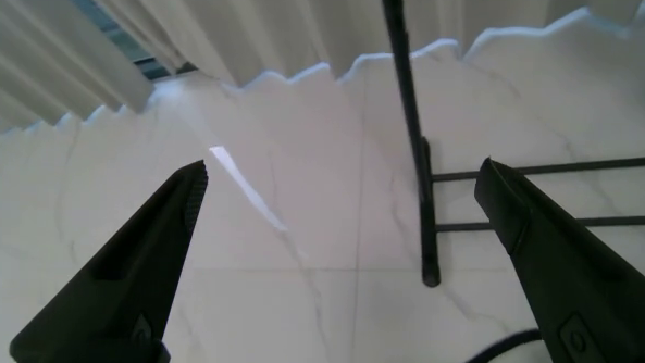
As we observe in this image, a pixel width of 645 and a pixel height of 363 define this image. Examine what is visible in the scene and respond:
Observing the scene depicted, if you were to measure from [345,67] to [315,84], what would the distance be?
0.388ft

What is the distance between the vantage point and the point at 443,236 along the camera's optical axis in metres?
0.86

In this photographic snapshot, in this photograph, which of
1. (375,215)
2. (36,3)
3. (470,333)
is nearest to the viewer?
(470,333)

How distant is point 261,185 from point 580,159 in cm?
85.2

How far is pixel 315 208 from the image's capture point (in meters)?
1.01

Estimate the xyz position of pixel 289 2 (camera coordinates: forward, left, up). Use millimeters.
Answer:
(1105, 103, 564)

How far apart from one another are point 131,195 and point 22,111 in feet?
2.88

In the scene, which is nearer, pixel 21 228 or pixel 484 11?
pixel 484 11

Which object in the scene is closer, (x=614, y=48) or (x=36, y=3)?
(x=614, y=48)

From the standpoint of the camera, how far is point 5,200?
1.47m

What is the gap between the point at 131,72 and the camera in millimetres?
1455

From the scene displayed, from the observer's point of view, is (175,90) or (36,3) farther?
(175,90)

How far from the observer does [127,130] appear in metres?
1.47

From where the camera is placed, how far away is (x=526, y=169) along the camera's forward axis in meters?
0.87

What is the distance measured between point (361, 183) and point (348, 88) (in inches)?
15.20

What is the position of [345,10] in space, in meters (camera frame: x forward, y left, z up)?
(1.114, -0.072, 0.543)

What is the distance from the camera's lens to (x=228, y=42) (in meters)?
1.25

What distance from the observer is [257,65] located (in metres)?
1.35

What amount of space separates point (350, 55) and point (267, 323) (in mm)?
898

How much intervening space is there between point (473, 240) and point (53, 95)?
67.89 inches

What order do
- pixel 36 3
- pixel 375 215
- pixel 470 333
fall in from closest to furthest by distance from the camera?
pixel 470 333 → pixel 375 215 → pixel 36 3

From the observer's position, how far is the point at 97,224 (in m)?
1.23

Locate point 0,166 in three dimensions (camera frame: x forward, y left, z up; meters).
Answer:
(1.605, 1.516, 0.070)
